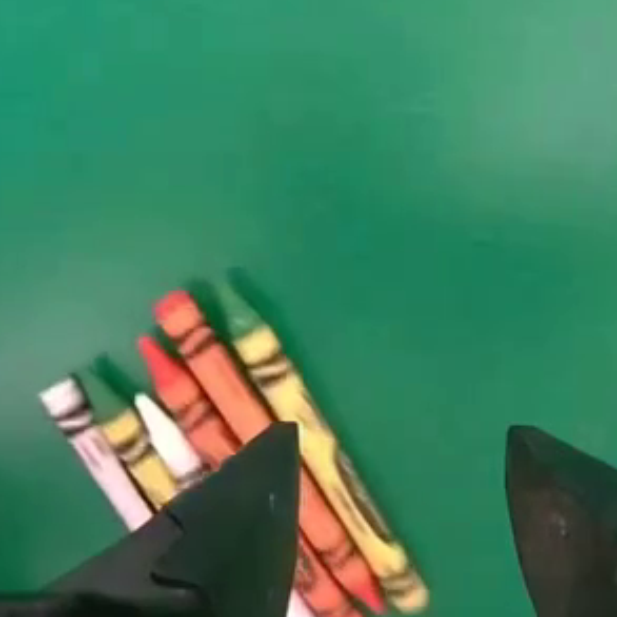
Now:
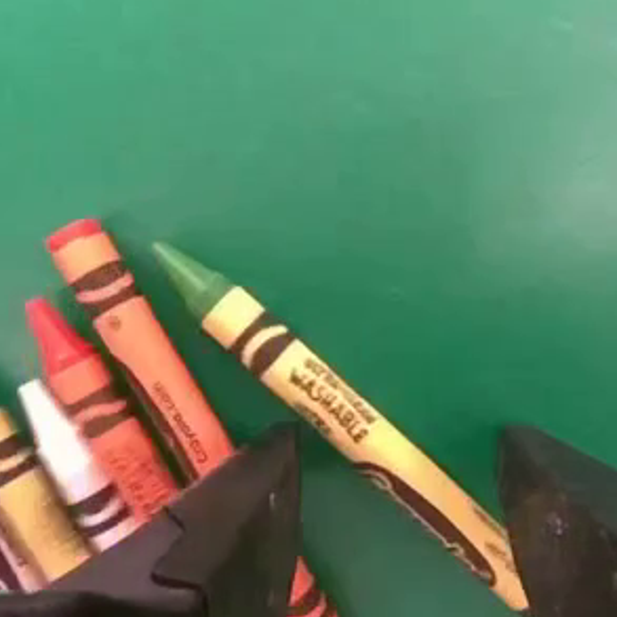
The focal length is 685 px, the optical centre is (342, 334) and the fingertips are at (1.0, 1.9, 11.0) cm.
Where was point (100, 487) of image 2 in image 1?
[196, 466]
